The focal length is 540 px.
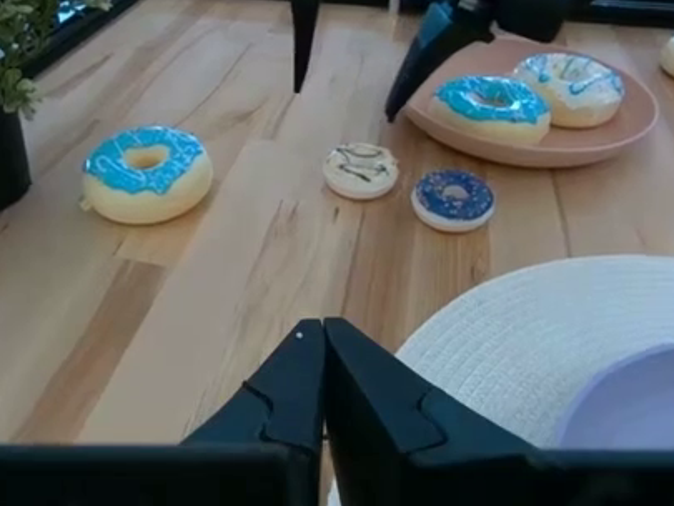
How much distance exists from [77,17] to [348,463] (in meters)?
0.601

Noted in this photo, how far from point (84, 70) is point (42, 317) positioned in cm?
30.9

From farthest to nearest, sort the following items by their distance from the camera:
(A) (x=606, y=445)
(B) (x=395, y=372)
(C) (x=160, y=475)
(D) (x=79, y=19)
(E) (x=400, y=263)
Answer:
(D) (x=79, y=19), (E) (x=400, y=263), (A) (x=606, y=445), (B) (x=395, y=372), (C) (x=160, y=475)

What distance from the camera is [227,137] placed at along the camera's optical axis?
40.3 centimetres

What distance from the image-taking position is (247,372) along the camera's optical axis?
24.8cm

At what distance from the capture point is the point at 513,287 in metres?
0.299

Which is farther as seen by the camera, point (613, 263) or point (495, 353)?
point (613, 263)

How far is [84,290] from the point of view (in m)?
0.278

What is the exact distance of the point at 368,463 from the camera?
0.072m

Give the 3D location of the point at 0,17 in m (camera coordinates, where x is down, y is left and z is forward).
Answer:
(-0.111, 0.158, 0.236)

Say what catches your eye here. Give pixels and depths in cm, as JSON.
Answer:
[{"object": "larger blue donut", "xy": [145, 172], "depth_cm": 31.3}]

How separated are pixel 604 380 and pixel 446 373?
0.205ft

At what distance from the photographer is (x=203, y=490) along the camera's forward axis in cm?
3.4

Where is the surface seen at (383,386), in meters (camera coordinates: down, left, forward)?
(0.018, -0.006, 0.075)

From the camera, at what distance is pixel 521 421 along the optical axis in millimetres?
237

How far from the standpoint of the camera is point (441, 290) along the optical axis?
11.67 inches

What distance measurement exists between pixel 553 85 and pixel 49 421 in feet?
1.284

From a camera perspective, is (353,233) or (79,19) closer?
(353,233)
